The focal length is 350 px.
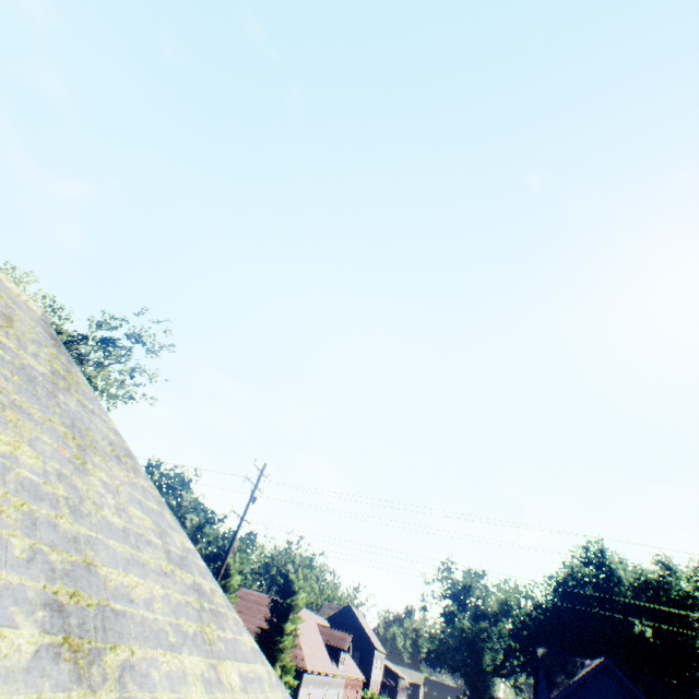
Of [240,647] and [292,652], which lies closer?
[240,647]

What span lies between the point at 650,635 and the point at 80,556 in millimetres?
61458

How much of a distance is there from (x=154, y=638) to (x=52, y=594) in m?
1.20

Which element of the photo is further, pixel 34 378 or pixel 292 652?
pixel 292 652

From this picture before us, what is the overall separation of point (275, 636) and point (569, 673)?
33.8m

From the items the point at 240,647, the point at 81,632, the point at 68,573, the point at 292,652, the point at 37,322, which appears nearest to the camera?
the point at 81,632

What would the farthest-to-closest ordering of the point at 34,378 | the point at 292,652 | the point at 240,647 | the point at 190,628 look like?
the point at 292,652 → the point at 240,647 → the point at 34,378 → the point at 190,628

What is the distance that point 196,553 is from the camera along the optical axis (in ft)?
17.4

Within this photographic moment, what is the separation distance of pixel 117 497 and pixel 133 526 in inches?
16.2

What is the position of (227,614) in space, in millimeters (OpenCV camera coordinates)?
(-1734, 3771, 4977)

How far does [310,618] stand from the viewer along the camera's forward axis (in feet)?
129

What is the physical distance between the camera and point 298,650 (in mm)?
29734

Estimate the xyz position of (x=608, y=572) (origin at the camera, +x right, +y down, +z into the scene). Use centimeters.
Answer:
(3938, 3391, 5306)

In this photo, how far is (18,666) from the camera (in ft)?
6.76

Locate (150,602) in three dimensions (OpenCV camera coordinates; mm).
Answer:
(-2031, 2576, 3561)

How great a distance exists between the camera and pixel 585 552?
56.7 meters

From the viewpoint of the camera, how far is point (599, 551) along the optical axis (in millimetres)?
55750

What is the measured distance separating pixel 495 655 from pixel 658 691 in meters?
44.2

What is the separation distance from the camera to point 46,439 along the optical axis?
370 cm

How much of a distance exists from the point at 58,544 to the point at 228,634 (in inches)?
113

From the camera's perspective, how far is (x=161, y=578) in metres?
4.02

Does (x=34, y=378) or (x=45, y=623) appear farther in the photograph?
(x=34, y=378)

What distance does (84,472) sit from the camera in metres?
3.96
